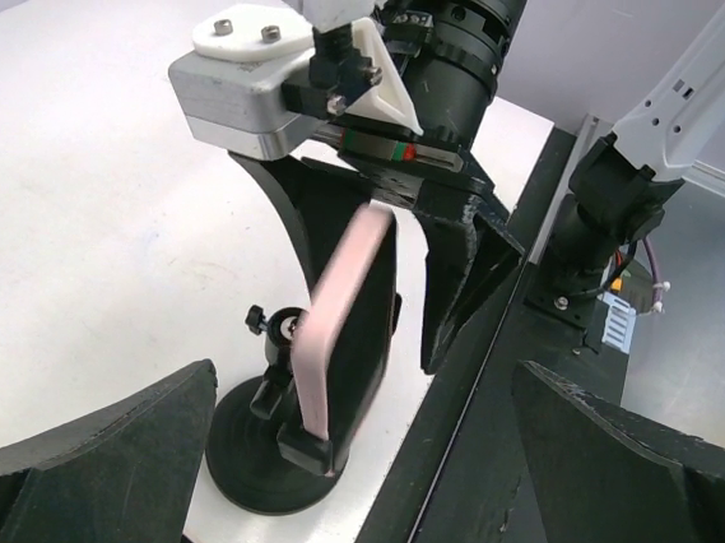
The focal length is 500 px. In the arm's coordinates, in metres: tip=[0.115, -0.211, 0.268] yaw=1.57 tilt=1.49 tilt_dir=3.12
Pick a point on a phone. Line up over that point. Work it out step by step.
Phone: at (347, 318)
Where the gripper would land: (331, 455)
Error right in the picture ≈ -0.002 m
Error up in the picture ≈ 0.034 m
Picture right, in the arm's axes = (cos(yaw), sin(yaw)) = (cos(1.57), sin(1.57)) = (0.001, 1.000)
Picture up, in the arm's axes = (-sin(yaw), cos(yaw)) = (-1.000, 0.001)
Move = error right × picture right + error up × picture up = -0.002 × (0.001, 1.000) + 0.034 × (-1.000, 0.001) = (-0.034, -0.002) m
Target = tip + move = (0.115, -0.211) + (-0.034, -0.002) = (0.081, -0.213) m
Distance to move = √((-0.034)² + (-0.002)²) = 0.034 m
Already lined up (within 0.02 m)? 0.034 ≥ 0.02, so no
